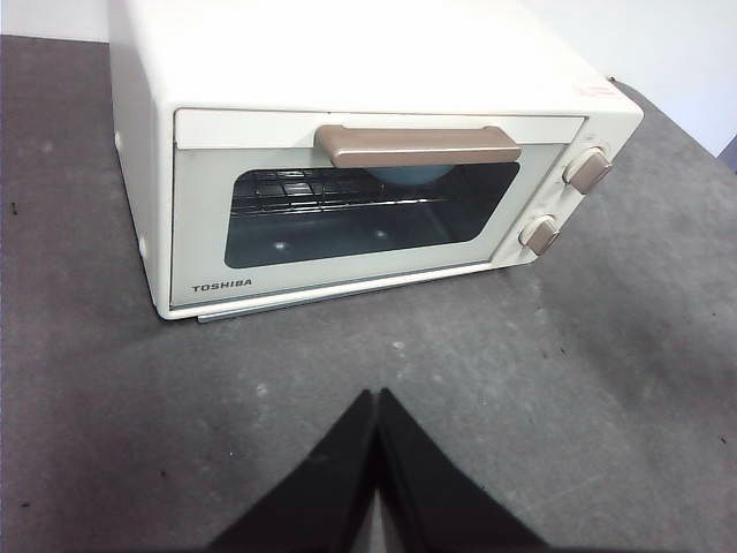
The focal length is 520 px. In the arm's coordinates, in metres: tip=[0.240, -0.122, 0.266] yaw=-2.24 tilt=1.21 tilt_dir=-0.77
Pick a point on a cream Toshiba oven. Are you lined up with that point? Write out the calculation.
Cream Toshiba oven: at (318, 150)
Where the gripper would land, going straight down: below the picture
Offset right in the picture ≈ -0.022 m
Offset up in the picture ≈ 0.205 m
Picture right, in the arm's axes = (cos(yaw), sin(yaw)) = (cos(-2.24), sin(-2.24)) = (-0.620, -0.784)
Picture up, in the arm's axes = (-sin(yaw), cos(yaw)) = (0.784, -0.620)
Move = offset right × picture right + offset up × picture up = -0.022 × (-0.620, -0.784) + 0.205 × (0.784, -0.620) = (0.174, -0.110) m
Goal = tip + move = (0.240, -0.122) + (0.174, -0.110) = (0.414, -0.232) m
Distance to move = √(0.174² + (-0.110)²) = 0.206 m
Lined up (within 0.02 m)? 0.206 ≥ 0.02, so no
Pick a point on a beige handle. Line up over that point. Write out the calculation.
Beige handle: at (349, 146)
Where the gripper would land, going straight down: below the picture
Offset right in the picture ≈ -0.006 m
Offset up in the picture ≈ 0.185 m
Picture right, in the arm's axes = (cos(yaw), sin(yaw)) = (cos(-2.24), sin(-2.24)) = (-0.620, -0.784)
Picture up, in the arm's axes = (-sin(yaw), cos(yaw)) = (0.784, -0.620)
Move = offset right × picture right + offset up × picture up = -0.006 × (-0.620, -0.784) + 0.185 × (0.784, -0.620) = (0.149, -0.110) m
Goal = tip + move = (0.240, -0.122) + (0.149, -0.110) = (0.389, -0.232) m
Distance to move = √(0.149² + (-0.110)²) = 0.185 m
Already lined up (within 0.02 m)? 0.185 ≥ 0.02, so no
